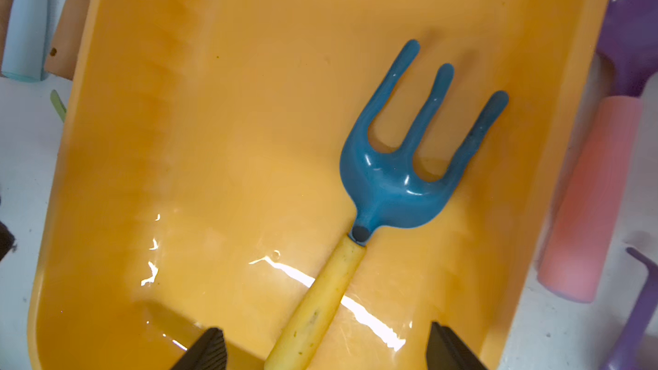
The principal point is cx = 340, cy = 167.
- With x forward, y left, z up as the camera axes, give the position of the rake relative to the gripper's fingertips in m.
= [0.098, -0.046, 0.044]
